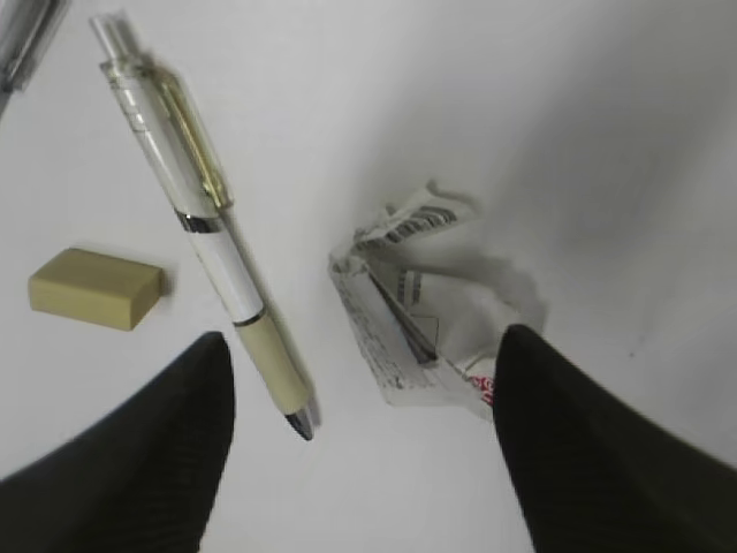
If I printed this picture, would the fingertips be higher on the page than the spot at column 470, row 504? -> yes
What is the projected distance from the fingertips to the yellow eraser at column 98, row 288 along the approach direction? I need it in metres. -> 0.053 m
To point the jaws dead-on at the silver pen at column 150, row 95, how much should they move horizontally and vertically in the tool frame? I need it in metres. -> 0.056 m to the left and 0.049 m up
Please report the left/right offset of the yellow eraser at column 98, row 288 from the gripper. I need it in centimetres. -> 7.9 cm to the left
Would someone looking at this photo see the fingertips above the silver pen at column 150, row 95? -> no
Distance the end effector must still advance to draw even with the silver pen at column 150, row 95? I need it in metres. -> 0.056 m
